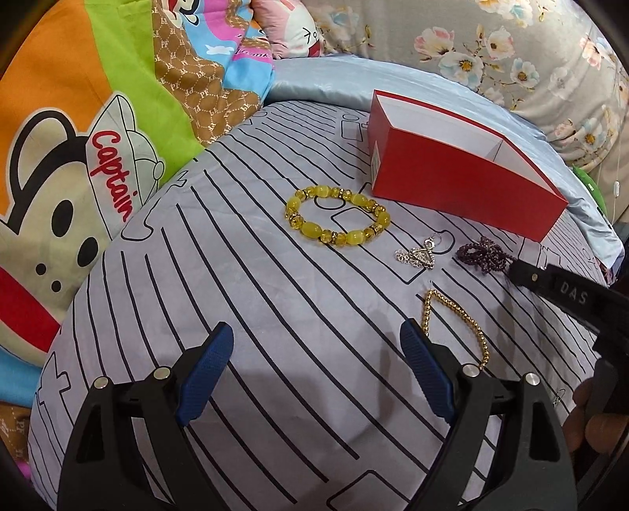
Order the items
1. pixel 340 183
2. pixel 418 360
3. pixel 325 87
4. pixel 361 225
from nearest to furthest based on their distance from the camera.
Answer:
pixel 418 360
pixel 361 225
pixel 340 183
pixel 325 87

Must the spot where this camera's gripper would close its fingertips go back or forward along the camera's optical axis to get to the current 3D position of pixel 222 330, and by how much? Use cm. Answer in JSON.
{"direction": "back", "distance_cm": 3.2}

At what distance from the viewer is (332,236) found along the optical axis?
0.532 ft

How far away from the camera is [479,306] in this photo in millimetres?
140

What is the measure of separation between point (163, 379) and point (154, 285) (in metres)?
0.084

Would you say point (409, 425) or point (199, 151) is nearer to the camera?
point (409, 425)

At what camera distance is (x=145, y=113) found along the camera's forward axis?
0.155m

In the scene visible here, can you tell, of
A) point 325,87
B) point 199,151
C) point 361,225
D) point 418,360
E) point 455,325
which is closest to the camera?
point 418,360

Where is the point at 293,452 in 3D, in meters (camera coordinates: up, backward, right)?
(-0.090, -0.083, -0.010)

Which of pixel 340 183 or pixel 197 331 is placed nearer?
pixel 197 331

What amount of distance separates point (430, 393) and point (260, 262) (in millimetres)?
117

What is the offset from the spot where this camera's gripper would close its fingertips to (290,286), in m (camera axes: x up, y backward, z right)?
(0.017, -0.008, -0.014)

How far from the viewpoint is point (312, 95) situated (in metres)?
0.361

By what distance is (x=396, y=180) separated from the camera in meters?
0.186

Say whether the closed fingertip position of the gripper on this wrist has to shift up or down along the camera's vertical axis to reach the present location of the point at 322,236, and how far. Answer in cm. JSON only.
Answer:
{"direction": "up", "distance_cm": 4.8}

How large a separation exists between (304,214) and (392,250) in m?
0.069

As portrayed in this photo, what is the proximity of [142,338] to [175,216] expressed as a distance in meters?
0.097

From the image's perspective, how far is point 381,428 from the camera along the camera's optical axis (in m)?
0.092

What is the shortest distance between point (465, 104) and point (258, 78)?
68.0 cm

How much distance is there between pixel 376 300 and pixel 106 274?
7.30 inches

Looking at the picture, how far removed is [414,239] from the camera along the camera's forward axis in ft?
0.570

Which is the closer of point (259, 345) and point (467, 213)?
point (259, 345)

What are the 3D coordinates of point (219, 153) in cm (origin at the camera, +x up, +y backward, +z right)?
(10.9, -22.7, -10.1)

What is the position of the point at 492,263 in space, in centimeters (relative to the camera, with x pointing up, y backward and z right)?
(-0.7, -16.3, 14.9)

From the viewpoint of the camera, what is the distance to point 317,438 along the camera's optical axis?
8.8 cm

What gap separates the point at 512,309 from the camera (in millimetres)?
139

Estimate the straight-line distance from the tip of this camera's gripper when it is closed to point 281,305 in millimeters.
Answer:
20
